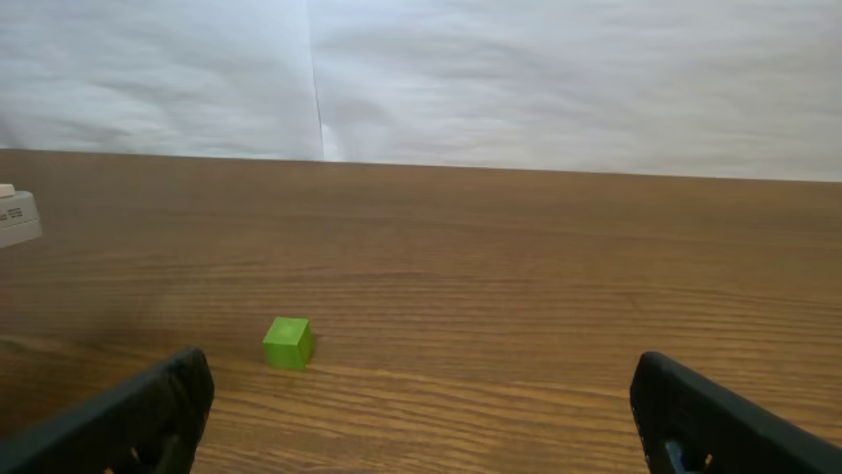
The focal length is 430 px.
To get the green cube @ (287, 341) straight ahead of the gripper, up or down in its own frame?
Down
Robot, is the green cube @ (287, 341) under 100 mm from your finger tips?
No
